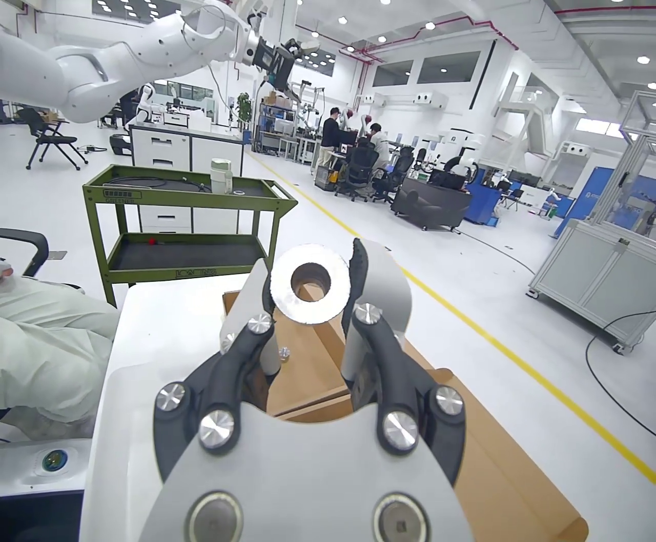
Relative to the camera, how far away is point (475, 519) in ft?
0.96

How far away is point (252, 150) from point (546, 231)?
7770 millimetres

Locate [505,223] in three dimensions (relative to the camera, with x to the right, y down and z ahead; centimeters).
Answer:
(461.0, -94.2, 589.3)

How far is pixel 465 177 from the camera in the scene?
3799mm

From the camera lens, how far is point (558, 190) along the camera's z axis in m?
6.24

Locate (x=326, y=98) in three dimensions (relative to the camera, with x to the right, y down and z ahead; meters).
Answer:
(0.165, -4.796, 7.129)

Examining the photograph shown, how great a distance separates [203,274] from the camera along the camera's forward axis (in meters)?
1.03

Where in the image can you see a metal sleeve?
(310, 290)

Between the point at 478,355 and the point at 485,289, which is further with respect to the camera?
the point at 485,289

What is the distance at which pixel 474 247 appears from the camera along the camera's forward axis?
362.5 centimetres

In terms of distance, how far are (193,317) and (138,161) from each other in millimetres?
1476

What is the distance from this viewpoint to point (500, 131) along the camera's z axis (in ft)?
19.54

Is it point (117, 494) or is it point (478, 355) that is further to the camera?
point (478, 355)

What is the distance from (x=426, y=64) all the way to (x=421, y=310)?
783.7 cm

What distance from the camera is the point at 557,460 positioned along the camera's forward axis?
99.5cm

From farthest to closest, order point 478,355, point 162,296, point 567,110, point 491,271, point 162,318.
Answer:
point 567,110 > point 491,271 > point 478,355 > point 162,296 > point 162,318

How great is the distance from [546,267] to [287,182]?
13.347ft

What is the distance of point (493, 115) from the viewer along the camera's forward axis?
5644mm
